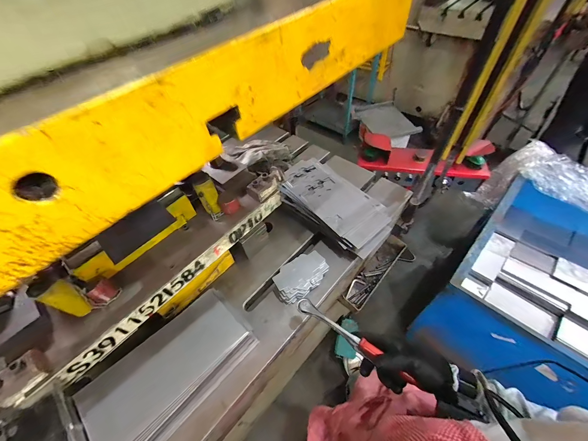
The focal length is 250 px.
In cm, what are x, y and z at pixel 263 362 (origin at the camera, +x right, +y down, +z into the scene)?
(-6.2, 28.7, 50.4)

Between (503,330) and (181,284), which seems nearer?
(181,284)

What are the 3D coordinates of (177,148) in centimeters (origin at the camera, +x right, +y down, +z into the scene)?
(-10.5, -6.5, 22.6)

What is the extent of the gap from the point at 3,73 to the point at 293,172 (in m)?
0.598

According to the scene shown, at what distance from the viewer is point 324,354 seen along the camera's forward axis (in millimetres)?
1259

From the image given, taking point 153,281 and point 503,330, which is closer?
point 153,281

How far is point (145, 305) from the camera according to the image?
0.474 m

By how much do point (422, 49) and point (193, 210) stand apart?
8.244ft

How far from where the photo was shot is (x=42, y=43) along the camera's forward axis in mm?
185

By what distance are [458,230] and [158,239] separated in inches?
66.38

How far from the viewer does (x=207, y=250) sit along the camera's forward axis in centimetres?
51.8

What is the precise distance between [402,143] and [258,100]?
273.9 cm

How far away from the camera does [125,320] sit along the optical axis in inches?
17.89

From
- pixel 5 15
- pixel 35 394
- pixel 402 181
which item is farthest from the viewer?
pixel 402 181

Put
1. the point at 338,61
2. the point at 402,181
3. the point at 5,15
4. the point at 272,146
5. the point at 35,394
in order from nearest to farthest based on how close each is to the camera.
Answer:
the point at 5,15 < the point at 338,61 < the point at 35,394 < the point at 272,146 < the point at 402,181

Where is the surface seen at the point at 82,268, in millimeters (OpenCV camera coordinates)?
(-377, 86, 446)

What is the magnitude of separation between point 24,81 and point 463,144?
2.609 feet

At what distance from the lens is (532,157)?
122.9 centimetres

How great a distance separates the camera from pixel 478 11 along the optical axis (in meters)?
1.652

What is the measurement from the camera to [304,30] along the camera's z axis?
0.872 ft

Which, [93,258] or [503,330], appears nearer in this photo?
[93,258]

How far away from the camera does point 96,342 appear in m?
0.436

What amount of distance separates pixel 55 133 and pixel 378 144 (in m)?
1.213
